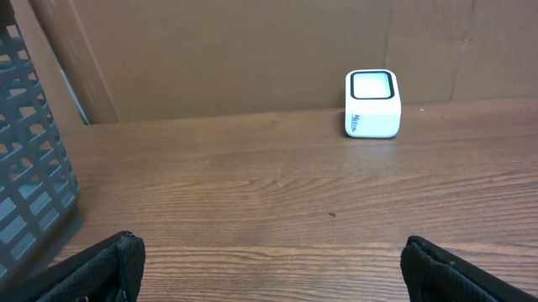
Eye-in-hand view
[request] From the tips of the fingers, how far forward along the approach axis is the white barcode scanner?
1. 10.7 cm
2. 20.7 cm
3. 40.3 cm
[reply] 3. 40.3 cm
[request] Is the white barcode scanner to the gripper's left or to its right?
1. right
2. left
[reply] 1. right
